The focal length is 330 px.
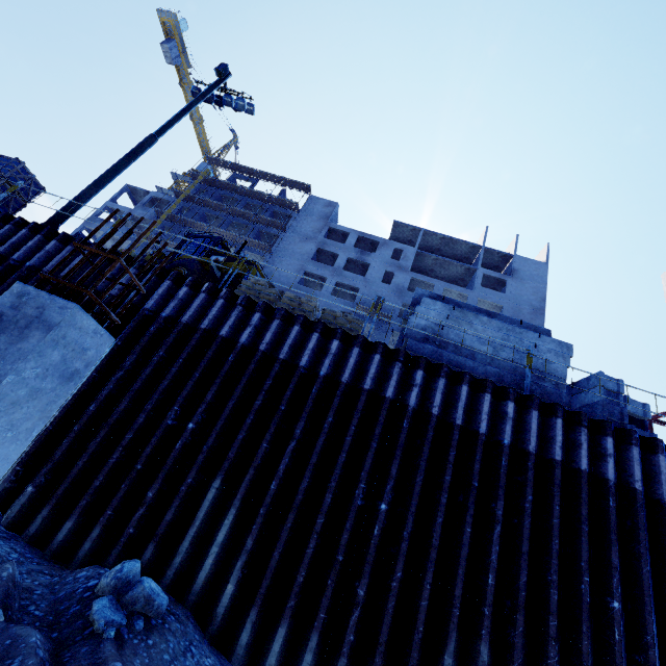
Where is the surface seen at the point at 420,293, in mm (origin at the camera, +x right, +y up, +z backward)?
(2676, 1187, -10133)

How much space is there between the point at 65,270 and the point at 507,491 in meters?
11.2

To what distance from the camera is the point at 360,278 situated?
39.2m

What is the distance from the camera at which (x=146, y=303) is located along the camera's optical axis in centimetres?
815

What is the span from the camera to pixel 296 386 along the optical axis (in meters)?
7.14

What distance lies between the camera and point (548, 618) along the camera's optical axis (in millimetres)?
5348

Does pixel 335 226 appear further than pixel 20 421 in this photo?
Yes

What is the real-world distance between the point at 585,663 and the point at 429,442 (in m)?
3.79

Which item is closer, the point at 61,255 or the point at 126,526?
the point at 126,526

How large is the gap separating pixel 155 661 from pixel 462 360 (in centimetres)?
759

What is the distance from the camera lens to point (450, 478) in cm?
633

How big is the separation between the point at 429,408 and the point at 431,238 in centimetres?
4165

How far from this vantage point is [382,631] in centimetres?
518

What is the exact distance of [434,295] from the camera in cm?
1014

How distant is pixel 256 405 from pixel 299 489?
6.05 feet

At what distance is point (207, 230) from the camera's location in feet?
135

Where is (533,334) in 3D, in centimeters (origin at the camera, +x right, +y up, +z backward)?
(534, -4, -888)

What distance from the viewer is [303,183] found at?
44938mm

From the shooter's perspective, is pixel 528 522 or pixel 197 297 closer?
pixel 528 522

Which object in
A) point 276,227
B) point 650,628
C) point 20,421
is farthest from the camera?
point 276,227

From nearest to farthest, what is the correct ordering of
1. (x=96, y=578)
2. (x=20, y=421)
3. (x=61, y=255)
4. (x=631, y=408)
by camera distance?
(x=20, y=421) < (x=96, y=578) < (x=631, y=408) < (x=61, y=255)

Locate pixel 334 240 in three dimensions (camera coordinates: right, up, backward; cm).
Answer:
(21, 1265, -4575)

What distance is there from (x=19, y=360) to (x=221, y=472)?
4460 mm
